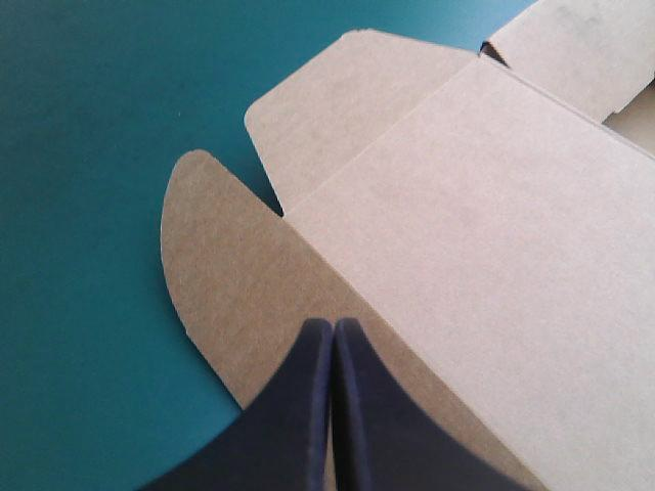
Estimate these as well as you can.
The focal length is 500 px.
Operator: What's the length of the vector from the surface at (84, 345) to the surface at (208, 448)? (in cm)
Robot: 30.8 centimetres
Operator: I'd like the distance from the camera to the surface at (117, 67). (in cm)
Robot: 48.6 centimetres
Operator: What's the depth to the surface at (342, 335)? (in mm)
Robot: 107 millimetres
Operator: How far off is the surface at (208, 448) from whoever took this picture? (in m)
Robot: 0.069 metres
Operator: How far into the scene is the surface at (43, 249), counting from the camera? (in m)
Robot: 0.380 metres
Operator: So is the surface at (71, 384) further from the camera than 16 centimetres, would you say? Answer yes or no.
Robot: Yes
